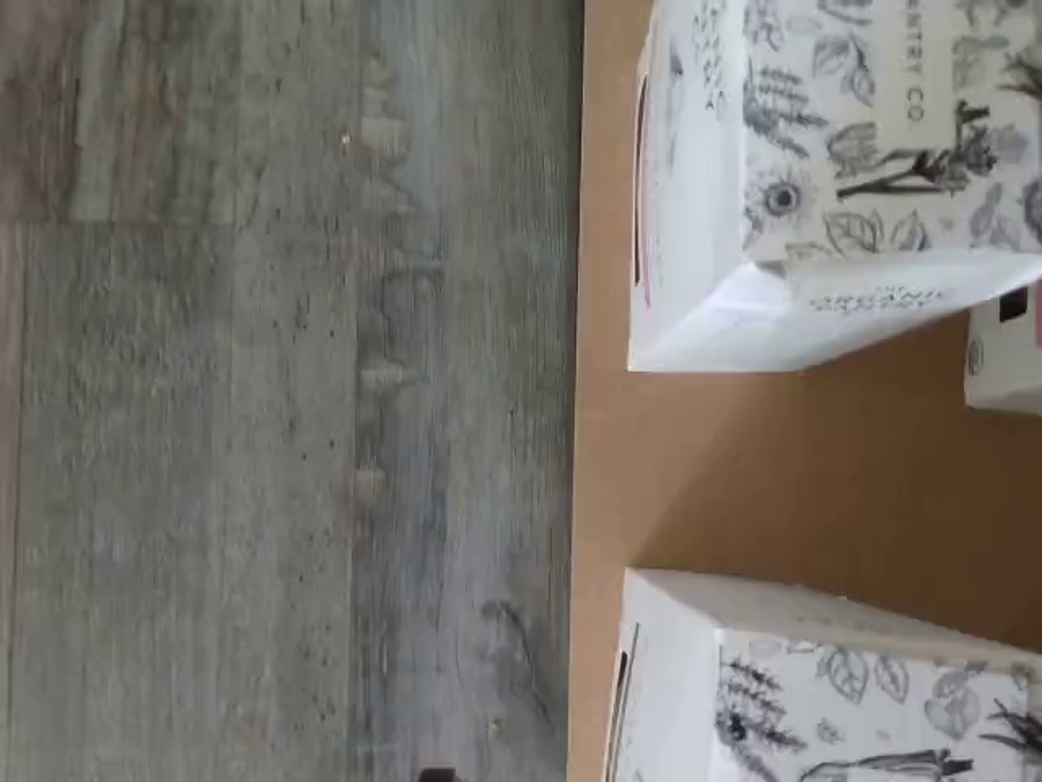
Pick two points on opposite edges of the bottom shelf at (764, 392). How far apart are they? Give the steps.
Physical span ≈ 14.2 cm
Endpoints: (576, 390), (961, 395)
Span in the image = √((961 - 576)² + (395 - 390)²) = 385 px
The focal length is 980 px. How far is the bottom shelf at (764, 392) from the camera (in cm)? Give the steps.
Distance = focal length × physical span / span in the image = 980 × 14.2 / 385 = 36.1 cm
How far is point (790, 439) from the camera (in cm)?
36.4
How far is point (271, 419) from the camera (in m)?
0.429
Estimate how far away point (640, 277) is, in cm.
32.3
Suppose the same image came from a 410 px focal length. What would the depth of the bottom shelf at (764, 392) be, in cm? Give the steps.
Distance = focal length × physical span / span in the image = 410 × 14.2 / 385 = 15.1 cm
